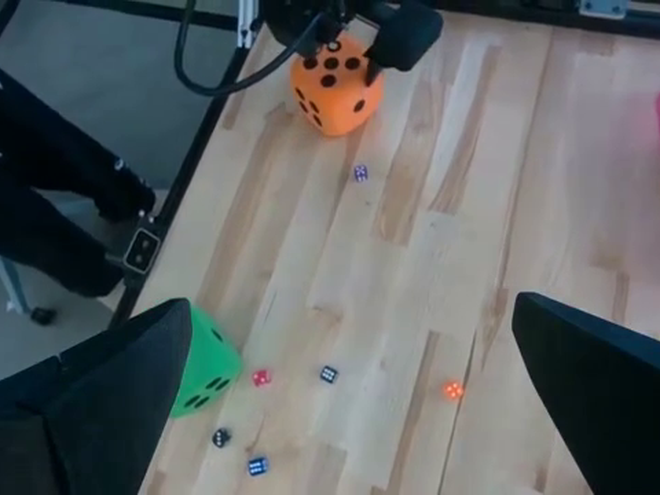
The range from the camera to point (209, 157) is 555 millimetres.
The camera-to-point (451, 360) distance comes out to 446 millimetres.
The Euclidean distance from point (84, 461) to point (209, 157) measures 522 millimetres.
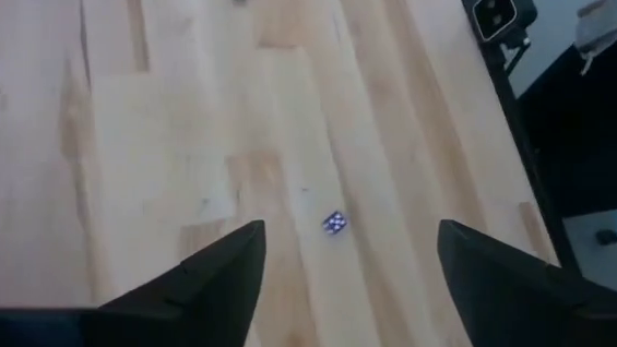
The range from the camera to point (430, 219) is 299 millimetres.
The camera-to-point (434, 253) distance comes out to 292 millimetres.
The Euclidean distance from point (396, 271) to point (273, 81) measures 188 millimetres.
